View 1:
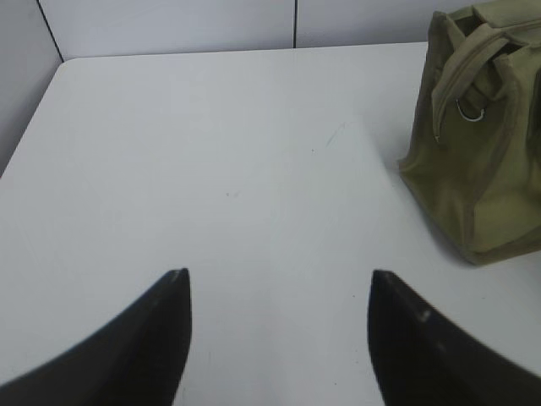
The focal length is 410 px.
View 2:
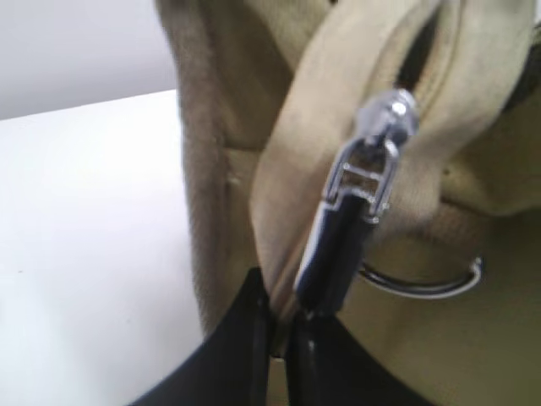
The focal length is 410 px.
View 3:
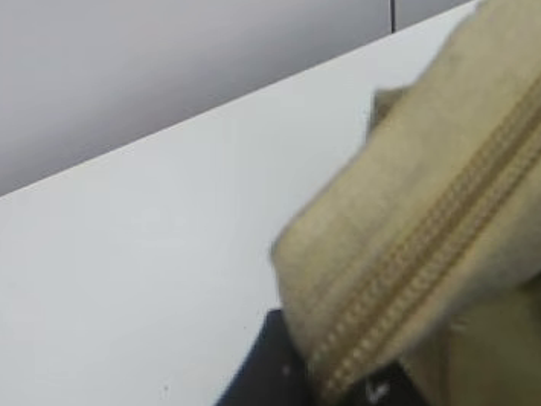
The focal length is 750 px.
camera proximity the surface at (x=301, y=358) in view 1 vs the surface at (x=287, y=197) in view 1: the surface at (x=301, y=358) in view 1
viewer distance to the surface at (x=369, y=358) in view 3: 9.7 cm
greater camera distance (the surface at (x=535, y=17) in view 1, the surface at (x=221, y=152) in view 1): the surface at (x=221, y=152) in view 1
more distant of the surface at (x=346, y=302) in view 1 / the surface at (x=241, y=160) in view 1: the surface at (x=241, y=160) in view 1
